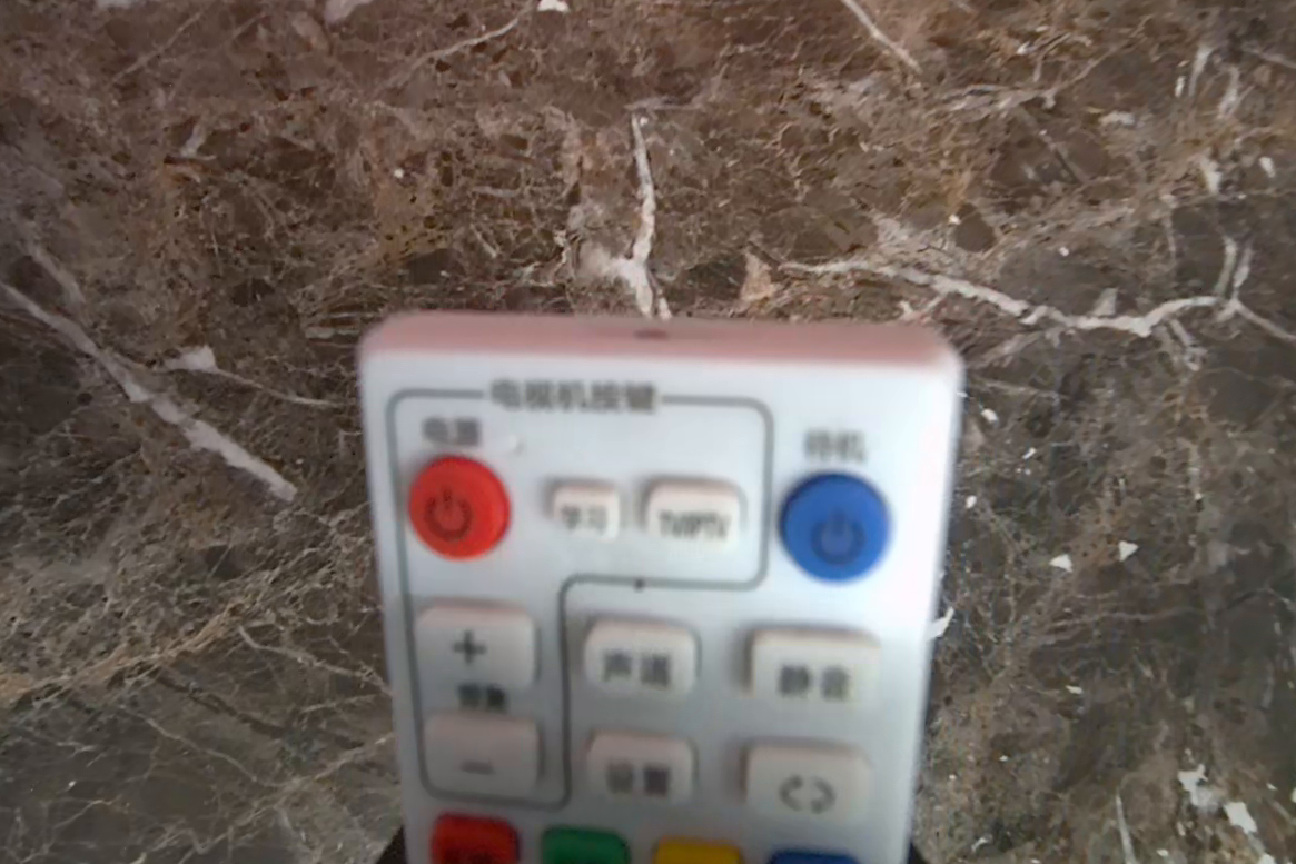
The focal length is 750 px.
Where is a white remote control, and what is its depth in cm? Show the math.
Pixel: (663, 499)
Endpoints: (394, 711), (922, 711)
Size in the image = 922 − 394 = 528 px
Physical size ≈ 4.6 cm
Depth = focal length × physical size ÷ size in the image = 750 × 4.6 ÷ 528 = 6.5 cm
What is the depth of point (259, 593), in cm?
19.8
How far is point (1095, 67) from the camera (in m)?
0.28
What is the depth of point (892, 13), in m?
0.26
